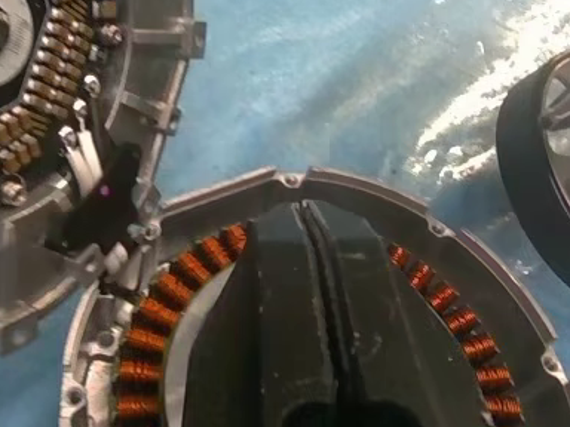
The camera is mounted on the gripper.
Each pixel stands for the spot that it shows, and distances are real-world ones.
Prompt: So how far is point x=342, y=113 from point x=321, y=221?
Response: 11.3 centimeters

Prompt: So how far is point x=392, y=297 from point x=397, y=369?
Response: 1.2 centimeters

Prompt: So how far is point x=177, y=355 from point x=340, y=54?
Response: 14.3 centimeters

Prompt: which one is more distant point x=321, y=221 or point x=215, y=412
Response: point x=321, y=221

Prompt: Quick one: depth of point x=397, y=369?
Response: 6.3 centimeters

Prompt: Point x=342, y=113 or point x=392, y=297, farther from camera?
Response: point x=342, y=113

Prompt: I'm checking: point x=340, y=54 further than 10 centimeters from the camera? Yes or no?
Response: yes

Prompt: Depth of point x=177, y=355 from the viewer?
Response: 10.7 centimeters

